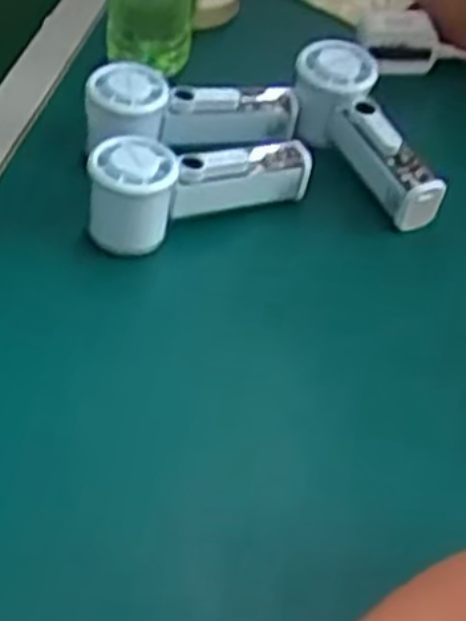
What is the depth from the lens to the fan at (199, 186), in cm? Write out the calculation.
Edges: (89, 192), (306, 192)
Real size across the line of sight ≈ 14.5 cm
Size in the image = 306 − 89 = 217 px
Focal length ≈ 960 px
Distance from the camera = focal length × real size ÷ size in the image = 960 × 14.5 ÷ 217 = 64.1 cm
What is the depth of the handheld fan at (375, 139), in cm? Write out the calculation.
Edges: (307, 44), (413, 231)
Real size across the line of sight ≈ 15.4 cm
Size in the image = √((413 − 307)² + (231 − 44)²) = 215 px
Distance from the camera = focal length × real size ÷ size in the image = 960 × 15.4 ÷ 215 = 68.8 cm
